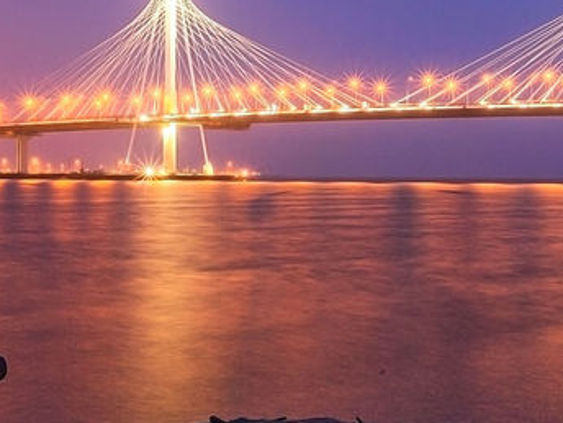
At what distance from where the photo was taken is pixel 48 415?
8.12 metres

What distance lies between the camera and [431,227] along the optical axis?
3648cm

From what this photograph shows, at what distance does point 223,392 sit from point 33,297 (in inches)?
316

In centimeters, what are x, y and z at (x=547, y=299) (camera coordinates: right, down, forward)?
(387, 127, 1612)

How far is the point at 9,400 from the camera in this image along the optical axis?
8.62 metres

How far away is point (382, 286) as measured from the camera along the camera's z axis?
58.1ft

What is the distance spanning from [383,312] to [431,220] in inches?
1072

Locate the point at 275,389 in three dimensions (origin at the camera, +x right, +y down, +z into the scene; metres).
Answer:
(-0.05, 1.46, 9.18)

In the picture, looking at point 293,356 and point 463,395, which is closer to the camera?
point 463,395

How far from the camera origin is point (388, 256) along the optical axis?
2392cm

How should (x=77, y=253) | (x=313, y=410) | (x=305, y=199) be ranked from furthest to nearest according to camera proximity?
1. (x=305, y=199)
2. (x=77, y=253)
3. (x=313, y=410)

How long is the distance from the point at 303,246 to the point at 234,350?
16079 mm

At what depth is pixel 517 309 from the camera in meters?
14.9

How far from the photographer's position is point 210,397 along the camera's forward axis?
8830 mm

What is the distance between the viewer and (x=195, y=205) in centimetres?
5733

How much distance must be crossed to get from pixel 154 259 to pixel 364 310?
988 centimetres

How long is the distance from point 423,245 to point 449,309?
12.9 metres

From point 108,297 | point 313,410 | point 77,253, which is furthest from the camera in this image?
point 77,253

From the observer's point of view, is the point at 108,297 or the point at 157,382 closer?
the point at 157,382

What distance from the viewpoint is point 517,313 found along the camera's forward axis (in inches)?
564

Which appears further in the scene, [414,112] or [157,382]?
[414,112]

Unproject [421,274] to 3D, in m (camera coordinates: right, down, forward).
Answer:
(2.50, 1.12, 19.77)

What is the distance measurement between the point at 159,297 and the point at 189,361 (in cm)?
594
